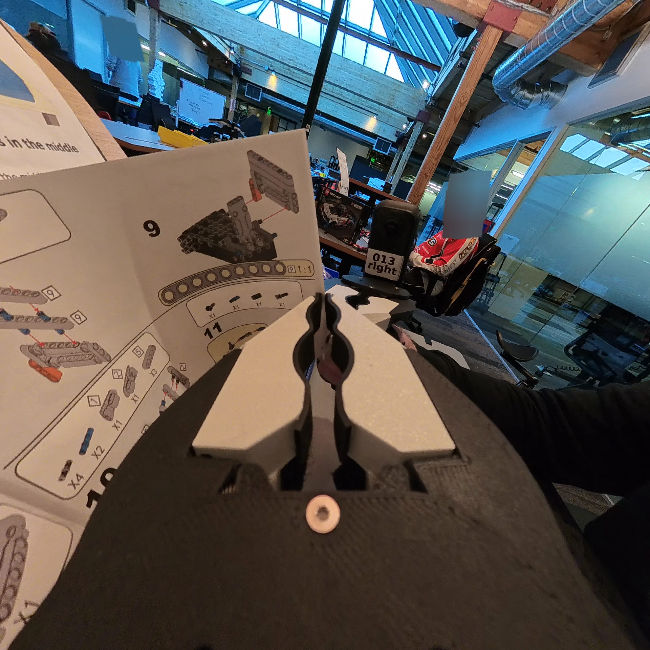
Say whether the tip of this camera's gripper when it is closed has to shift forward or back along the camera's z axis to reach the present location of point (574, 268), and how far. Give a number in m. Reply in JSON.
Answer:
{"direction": "forward", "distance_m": 2.289}

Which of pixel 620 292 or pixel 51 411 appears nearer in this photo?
pixel 51 411

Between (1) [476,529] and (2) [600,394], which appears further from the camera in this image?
(2) [600,394]

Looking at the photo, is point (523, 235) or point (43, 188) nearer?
point (43, 188)

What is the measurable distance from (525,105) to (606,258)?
2.914 metres

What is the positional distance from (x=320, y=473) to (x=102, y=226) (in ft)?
1.077

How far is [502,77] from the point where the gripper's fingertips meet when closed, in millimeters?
4772

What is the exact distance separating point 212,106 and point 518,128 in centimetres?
520.2

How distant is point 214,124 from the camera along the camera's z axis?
2671mm

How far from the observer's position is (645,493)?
33.1cm

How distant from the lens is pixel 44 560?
6.5 cm

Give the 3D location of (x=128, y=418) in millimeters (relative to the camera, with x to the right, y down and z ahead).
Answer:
(-76, 36, 105)

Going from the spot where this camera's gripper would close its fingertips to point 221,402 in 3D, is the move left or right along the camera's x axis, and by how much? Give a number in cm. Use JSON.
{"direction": "left", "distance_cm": 2.9}

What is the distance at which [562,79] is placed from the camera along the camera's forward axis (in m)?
3.605

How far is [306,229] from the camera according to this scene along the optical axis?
134mm

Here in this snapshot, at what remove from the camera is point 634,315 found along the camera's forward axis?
6.201 ft

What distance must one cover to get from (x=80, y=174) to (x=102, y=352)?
0.072 meters

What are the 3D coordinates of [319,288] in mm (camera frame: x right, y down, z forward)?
(-3, -20, 146)

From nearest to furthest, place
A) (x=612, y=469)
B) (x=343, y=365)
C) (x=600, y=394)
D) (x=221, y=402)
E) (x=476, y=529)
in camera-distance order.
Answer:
(x=476, y=529) < (x=221, y=402) < (x=343, y=365) < (x=612, y=469) < (x=600, y=394)

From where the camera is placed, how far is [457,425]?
0.227ft

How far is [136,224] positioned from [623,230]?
321.5cm

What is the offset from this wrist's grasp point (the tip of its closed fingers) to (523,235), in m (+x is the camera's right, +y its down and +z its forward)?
(2.432, -1.083, 3.194)

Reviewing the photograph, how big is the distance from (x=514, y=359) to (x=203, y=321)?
0.816m

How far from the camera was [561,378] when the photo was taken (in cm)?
295.3

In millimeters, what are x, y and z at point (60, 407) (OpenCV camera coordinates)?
(-83, 26, 86)

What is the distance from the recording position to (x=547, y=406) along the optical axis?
1.337 feet

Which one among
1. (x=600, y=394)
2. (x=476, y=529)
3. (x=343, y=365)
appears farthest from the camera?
(x=600, y=394)
